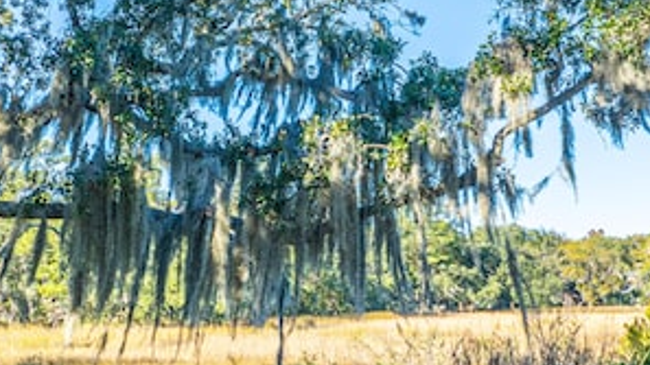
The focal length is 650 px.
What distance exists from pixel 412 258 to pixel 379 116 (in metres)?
1.75

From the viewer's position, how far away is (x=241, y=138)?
5703 millimetres

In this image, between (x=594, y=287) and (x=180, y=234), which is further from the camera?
(x=594, y=287)

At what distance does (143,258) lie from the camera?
5.07m

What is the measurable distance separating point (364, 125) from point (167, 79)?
167cm

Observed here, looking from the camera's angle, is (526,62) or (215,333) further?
(215,333)

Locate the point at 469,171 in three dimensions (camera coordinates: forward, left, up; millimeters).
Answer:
(5390, -1179, 77)

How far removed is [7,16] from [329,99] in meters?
3.15

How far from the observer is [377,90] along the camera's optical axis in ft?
20.6

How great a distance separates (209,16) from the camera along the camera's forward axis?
21.1 feet

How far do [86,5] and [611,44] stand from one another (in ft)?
14.1

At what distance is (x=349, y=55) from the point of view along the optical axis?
263 inches

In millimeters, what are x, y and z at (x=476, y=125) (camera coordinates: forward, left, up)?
(5309, -1206, 442)

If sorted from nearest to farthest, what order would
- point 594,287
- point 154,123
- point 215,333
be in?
point 154,123 < point 215,333 < point 594,287

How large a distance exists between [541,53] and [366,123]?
4.77 feet

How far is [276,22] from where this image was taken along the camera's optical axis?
6.70m

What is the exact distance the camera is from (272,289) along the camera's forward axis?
18.4ft

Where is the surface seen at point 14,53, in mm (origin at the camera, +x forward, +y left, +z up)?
(5784, 2709, 1110)

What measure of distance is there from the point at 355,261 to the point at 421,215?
0.66 m

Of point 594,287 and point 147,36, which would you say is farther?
point 594,287

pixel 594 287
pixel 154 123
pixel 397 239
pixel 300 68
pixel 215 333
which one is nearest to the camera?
pixel 154 123

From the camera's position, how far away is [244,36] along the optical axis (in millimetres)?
6820

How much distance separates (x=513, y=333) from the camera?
28.4ft
